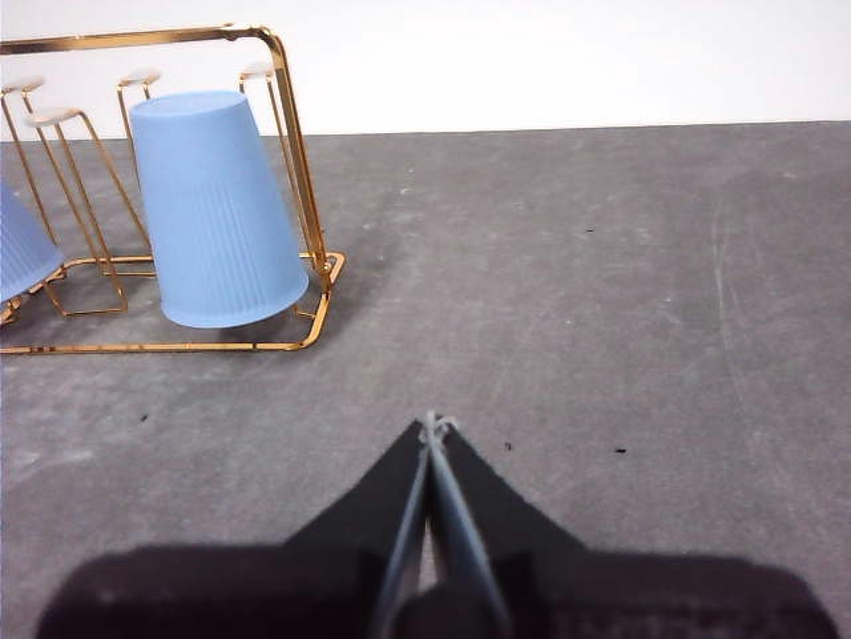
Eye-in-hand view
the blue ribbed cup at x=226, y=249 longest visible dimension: 117 millimeters.
